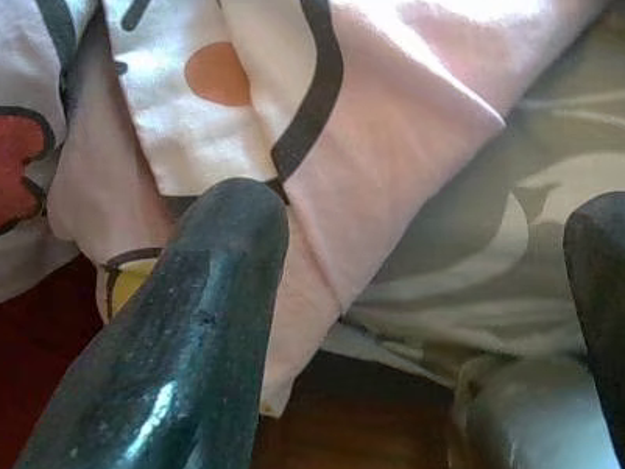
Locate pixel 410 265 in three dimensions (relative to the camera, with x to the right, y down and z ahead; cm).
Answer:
(4.1, 1.3, 26.7)

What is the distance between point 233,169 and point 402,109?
0.061 meters

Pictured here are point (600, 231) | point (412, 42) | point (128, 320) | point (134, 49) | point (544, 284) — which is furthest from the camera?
point (544, 284)

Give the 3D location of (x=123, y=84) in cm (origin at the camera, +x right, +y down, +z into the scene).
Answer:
(-6.8, -5.4, 23.1)

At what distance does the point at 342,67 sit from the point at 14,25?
11.3cm

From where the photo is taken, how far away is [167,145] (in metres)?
0.226

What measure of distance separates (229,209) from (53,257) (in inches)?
9.77

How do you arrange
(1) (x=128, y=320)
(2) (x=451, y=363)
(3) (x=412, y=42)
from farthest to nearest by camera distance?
(2) (x=451, y=363), (3) (x=412, y=42), (1) (x=128, y=320)

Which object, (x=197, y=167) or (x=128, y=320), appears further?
(x=197, y=167)

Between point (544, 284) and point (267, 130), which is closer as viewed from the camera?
point (267, 130)

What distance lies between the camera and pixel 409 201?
218 mm

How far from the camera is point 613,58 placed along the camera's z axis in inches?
9.05

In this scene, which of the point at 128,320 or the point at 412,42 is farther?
the point at 412,42

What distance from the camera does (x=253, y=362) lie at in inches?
3.22

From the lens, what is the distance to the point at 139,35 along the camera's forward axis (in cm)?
23.2

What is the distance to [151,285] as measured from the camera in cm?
7.2

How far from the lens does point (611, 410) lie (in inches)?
3.34

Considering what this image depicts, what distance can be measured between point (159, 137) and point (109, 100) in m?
0.027

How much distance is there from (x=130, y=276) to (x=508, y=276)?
0.153 m

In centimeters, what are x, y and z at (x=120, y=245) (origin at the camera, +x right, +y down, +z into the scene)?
(-7.0, 0.4, 24.2)

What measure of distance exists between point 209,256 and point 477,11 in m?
0.167

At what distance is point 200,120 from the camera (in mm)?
223

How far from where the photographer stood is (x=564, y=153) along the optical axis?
9.38 inches
